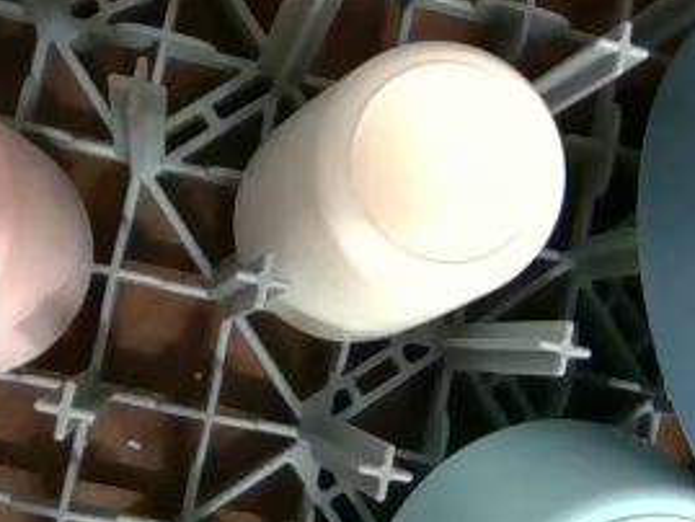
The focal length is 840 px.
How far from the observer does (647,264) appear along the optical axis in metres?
0.216

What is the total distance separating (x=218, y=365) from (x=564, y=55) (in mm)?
151

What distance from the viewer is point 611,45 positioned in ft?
0.713

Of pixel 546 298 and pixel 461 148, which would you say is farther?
pixel 546 298

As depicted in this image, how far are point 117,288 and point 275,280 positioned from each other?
8.6 centimetres

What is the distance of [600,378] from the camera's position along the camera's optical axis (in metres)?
0.287

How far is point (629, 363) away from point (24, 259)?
0.201 metres

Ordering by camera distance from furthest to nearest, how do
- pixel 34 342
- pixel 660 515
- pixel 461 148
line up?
pixel 34 342 > pixel 660 515 > pixel 461 148

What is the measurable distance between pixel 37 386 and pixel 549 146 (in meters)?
0.173

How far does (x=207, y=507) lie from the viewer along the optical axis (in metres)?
0.259

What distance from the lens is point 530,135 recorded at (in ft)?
0.616

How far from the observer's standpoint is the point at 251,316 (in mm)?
270

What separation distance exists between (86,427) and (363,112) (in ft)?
0.446

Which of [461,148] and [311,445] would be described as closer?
[461,148]

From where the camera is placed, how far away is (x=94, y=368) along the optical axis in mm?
251

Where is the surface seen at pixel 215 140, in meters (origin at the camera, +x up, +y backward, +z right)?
(0.038, -0.270, -0.043)

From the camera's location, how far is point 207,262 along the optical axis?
26.5cm

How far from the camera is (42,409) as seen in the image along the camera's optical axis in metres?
0.259

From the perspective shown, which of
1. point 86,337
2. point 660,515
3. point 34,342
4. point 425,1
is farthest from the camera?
point 425,1

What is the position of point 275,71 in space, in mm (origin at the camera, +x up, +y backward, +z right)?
(59, -267, -23)

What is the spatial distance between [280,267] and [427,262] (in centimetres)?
4.1

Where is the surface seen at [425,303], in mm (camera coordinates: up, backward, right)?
(-10, -191, 17)

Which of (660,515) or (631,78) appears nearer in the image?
(660,515)
